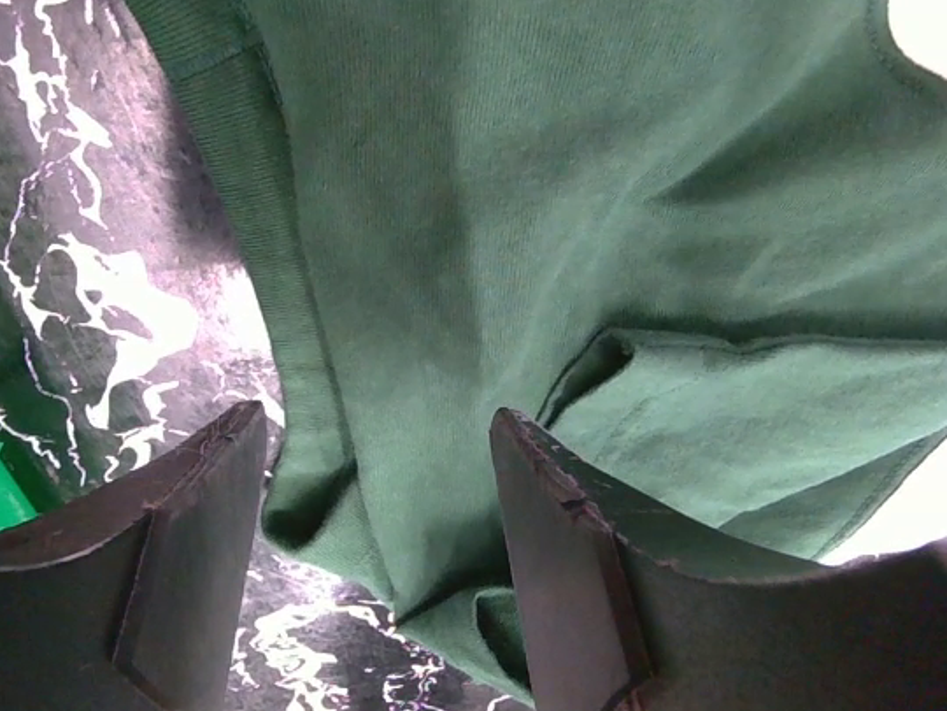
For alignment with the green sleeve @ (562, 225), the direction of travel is right.
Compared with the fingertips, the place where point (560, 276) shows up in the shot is higher.
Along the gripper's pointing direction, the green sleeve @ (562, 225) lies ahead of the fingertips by 0.023 meters.
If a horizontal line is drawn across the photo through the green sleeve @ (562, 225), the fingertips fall below it.
